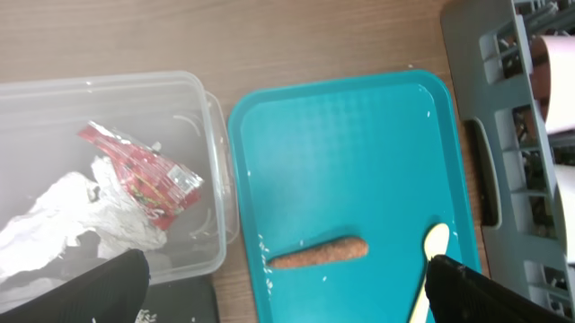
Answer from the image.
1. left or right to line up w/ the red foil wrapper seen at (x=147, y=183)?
Left.
